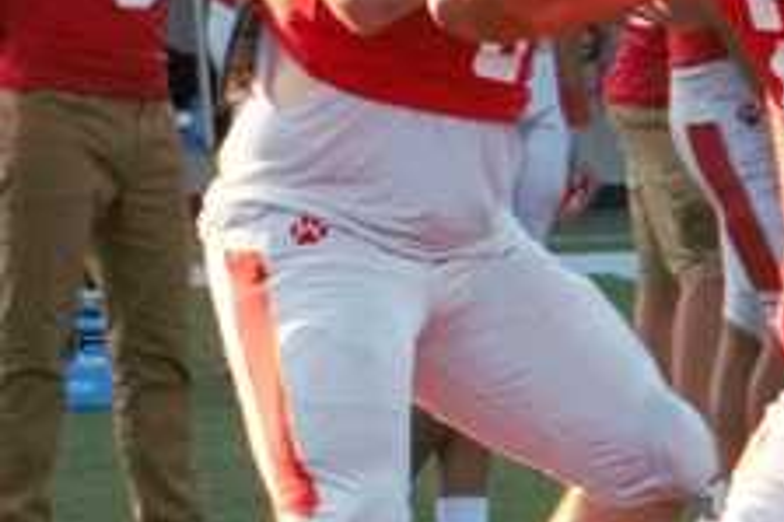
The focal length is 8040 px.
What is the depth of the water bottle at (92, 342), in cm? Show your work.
Edges: (88, 287), (88, 411)
Actual size: about 34.7 cm
Apparent size = 411 - 287 = 124 px
Distance = focal length * actual size / apparent size = 8040 * 34.7 / 124 = 2249.9 cm
